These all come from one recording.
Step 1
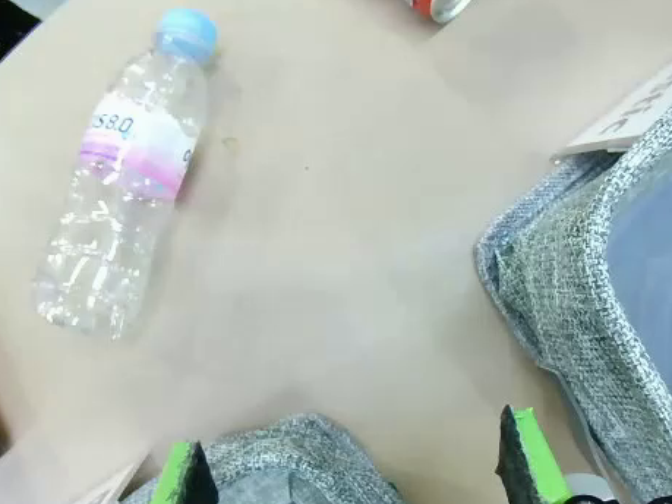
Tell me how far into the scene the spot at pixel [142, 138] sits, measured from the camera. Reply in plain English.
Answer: Estimated at 22.6 cm.
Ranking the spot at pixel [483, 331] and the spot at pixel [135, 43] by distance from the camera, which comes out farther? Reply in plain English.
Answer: The spot at pixel [135, 43] is more distant.
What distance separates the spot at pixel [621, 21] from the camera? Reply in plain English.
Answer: 25.6 cm, roughly.
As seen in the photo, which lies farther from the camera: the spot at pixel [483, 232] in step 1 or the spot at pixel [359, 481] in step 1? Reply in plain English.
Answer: I'd go with the spot at pixel [483, 232] in step 1.
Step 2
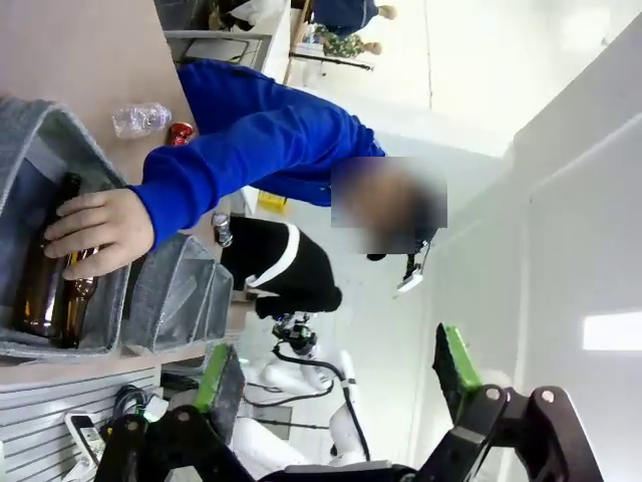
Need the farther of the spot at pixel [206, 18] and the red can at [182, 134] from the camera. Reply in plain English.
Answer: It would be the spot at pixel [206, 18].
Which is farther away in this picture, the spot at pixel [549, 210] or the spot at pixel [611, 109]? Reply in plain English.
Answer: The spot at pixel [549, 210] is further away.
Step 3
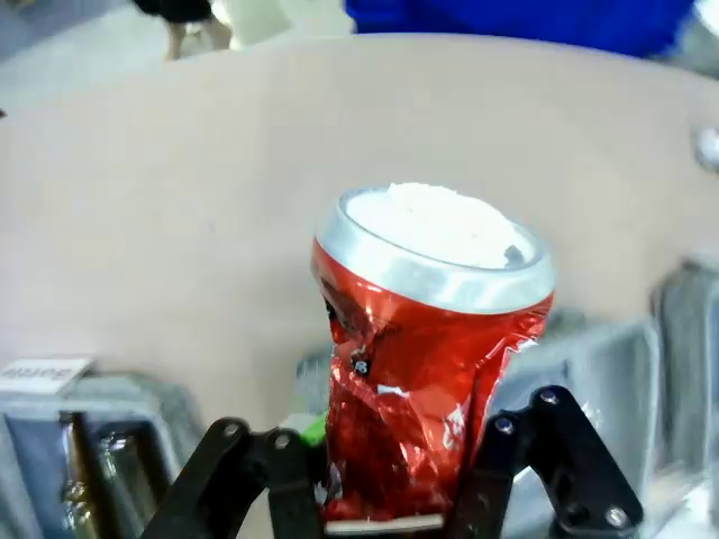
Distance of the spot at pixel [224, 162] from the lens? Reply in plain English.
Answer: Roughly 34.2 cm.
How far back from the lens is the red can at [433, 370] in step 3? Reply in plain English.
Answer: The red can at [433, 370] in step 3 sits about 9.6 cm away.
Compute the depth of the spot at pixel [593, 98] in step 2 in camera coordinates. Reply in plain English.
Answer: The camera is 188.4 cm from the spot at pixel [593, 98] in step 2.
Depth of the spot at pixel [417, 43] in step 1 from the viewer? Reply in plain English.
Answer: About 26.9 cm.
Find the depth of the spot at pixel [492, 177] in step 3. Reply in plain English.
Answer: Close to 36.3 cm.
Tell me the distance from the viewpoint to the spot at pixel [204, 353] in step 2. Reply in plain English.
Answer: The camera is 123.3 cm from the spot at pixel [204, 353] in step 2.
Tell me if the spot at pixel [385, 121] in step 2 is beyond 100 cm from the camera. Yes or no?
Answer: yes
